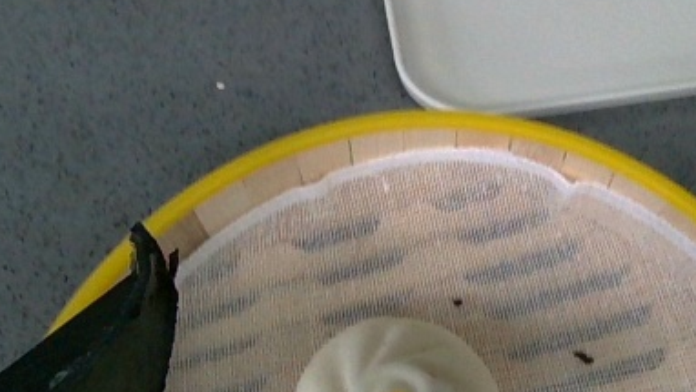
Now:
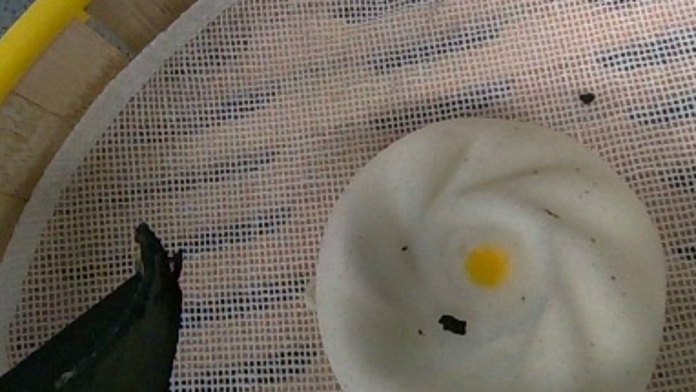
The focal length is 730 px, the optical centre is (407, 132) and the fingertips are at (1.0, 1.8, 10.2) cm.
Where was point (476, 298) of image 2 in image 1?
out of view
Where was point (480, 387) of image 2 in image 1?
out of view
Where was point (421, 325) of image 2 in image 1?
out of view
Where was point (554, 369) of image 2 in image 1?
out of view
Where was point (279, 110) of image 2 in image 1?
[259, 311]
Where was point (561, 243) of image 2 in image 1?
[438, 391]
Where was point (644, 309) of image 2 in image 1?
out of view
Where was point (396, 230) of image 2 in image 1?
[343, 387]
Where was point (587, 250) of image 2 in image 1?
out of view
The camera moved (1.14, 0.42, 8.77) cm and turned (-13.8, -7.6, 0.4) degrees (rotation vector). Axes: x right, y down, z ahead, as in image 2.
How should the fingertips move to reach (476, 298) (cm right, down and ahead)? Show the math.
Same point in image 1: out of view, so can't triangulate
Depth by eye ≈ 10.3 cm
Right of the camera = (x − centre x) × depth ÷ focal length = (476 − 407) × 10.3 ÷ 730 = 1.0 cm
Down from the camera = (y − centre y) × depth ÷ focal length = (298 − 132) × 10.3 ÷ 730 = 2.3 cm
Offset = (right, down, depth) − fingertips = (1.0, 2.3, 10.3) − (1.0, 1.8, 10.2) = (0.0, 0.5, 0.1) cm
Is that point where the fingertips would close? yes
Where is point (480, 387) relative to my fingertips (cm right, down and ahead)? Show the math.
Same point in image 1: out of view, so can't triangulate
Depth by eye ≈ 10.2 cm
Right of the camera = (x − centre x) × depth ÷ focal length = (480 − 407) × 10.2 ÷ 730 = 1.0 cm
Down from the camera = (y − centre y) × depth ÷ focal length = (387 − 132) × 10.2 ÷ 730 = 3.6 cm
Offset = (right, down, depth) − fingertips = (1.0, 3.6, 10.2) − (1.0, 1.8, 10.2) = (0.0, 1.8, 0.0) cm
Is that point where the fingertips would close? maybe
